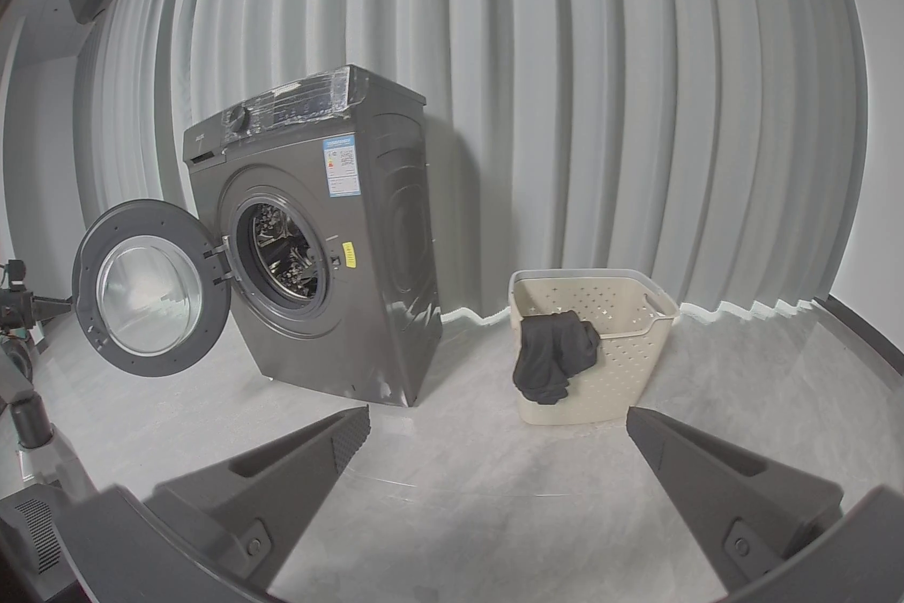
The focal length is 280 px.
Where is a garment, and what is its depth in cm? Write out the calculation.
Location: (557, 343)
Edges: (519, 351), (595, 363)
Span in pixels = sqrt((595 - 519)**2 + (363 - 351)**2) = 77 px
True span ~ 14.8 cm
Depth = focal length * true span / span in pixels = 280 * 14.8 / 77 = 53.8 cm
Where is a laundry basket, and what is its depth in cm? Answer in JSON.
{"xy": [628, 309], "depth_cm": 75.5}
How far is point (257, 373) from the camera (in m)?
0.800
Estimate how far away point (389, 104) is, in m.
0.533
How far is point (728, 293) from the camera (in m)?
1.087
